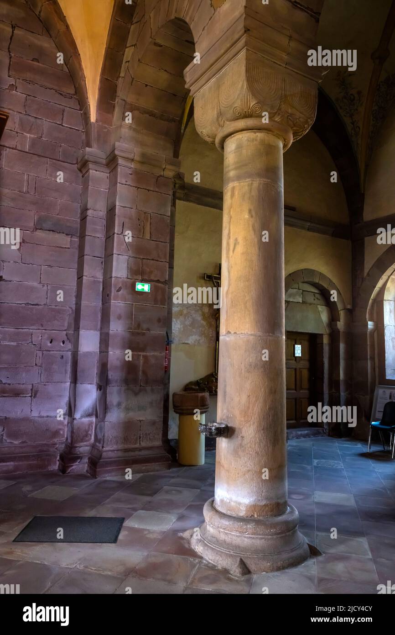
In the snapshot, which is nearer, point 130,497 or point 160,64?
point 130,497

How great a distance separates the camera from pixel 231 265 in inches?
113

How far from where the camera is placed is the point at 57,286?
16.4 ft

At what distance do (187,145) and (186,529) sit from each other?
537 centimetres

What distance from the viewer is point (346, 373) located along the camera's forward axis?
796 centimetres

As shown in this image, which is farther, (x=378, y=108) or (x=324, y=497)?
(x=378, y=108)

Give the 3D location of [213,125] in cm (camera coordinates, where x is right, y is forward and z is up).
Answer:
(12, 308, 136)

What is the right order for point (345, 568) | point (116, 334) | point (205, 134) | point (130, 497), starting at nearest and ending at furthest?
point (345, 568) < point (205, 134) < point (130, 497) < point (116, 334)

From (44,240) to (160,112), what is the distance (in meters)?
2.01

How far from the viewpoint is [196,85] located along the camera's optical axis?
3.24 metres

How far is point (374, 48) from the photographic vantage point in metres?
6.83

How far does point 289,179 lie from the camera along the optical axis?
772 centimetres

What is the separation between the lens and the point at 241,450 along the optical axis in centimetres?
268

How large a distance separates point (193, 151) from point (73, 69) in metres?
2.04

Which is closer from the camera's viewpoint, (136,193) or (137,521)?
(137,521)

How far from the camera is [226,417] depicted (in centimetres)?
277

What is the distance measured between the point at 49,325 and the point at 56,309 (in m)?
0.21

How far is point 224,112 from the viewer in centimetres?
295

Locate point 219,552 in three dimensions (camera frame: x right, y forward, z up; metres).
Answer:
(0.13, 2.56, -1.39)

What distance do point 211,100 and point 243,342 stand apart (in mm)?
1741

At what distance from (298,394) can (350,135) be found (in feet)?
15.6

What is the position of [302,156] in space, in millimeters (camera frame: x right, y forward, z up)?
(1930, 7941, 2952)

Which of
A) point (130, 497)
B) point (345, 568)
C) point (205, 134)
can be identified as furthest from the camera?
point (130, 497)
